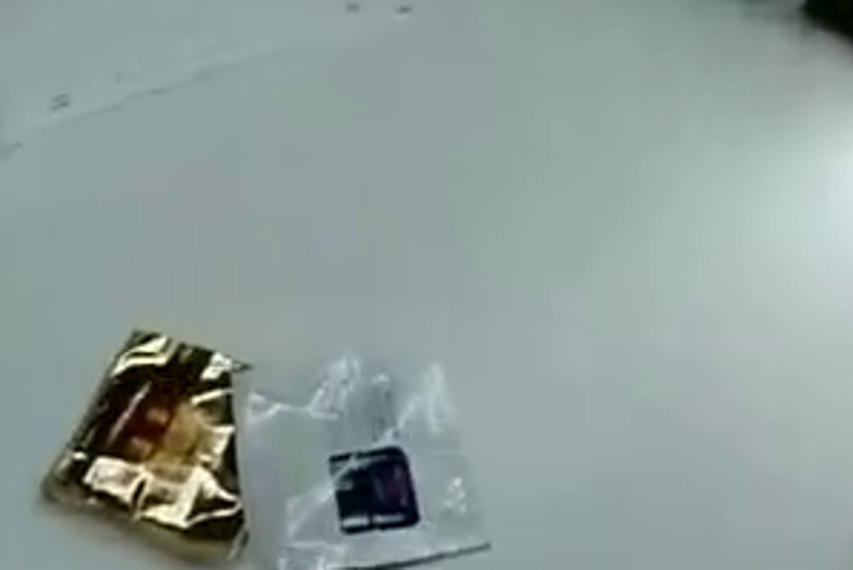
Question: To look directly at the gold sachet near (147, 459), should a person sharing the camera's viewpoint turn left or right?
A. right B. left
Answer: B

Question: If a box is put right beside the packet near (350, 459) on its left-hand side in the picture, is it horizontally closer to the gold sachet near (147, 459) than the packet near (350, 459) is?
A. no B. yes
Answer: B

